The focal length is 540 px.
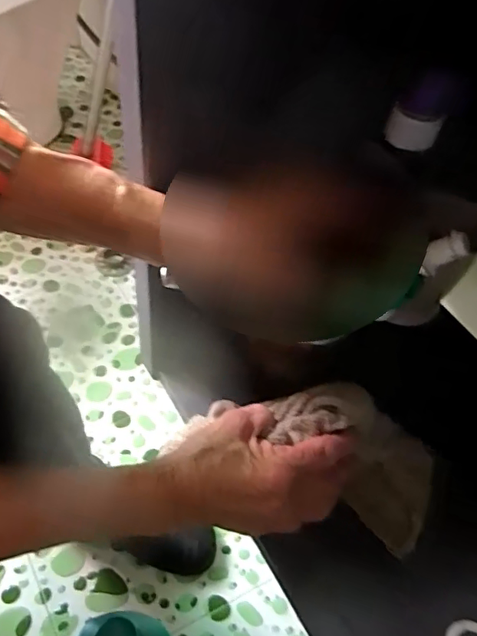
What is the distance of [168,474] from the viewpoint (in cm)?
35.0

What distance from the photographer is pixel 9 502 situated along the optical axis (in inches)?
11.47

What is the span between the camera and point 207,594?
2.126 feet

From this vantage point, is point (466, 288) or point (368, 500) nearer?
point (368, 500)

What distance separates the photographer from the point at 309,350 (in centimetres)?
55.4

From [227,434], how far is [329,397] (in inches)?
3.20

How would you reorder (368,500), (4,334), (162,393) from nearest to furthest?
(4,334)
(368,500)
(162,393)

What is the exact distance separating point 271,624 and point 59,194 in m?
0.574

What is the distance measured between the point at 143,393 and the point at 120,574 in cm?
27.2

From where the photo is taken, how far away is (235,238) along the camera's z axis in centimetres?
32.9

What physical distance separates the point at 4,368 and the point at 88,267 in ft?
2.106

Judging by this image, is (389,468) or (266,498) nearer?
(266,498)

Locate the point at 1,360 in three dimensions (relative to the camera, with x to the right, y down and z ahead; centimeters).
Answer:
(-16.6, 3.0, 35.7)

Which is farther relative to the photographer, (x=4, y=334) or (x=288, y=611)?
(x=288, y=611)

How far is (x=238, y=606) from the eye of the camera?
64.2 centimetres

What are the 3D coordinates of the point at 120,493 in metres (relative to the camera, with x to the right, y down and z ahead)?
(-0.074, 0.112, 0.324)

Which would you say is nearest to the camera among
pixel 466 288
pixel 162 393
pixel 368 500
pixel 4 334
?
pixel 4 334

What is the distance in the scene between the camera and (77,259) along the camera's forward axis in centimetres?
98.2

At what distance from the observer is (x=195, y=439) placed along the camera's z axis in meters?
0.376

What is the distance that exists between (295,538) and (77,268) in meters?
0.707

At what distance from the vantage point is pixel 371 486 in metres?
0.433

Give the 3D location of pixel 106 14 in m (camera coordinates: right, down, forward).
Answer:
(-0.269, -0.595, 1.131)

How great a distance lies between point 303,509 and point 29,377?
219 millimetres
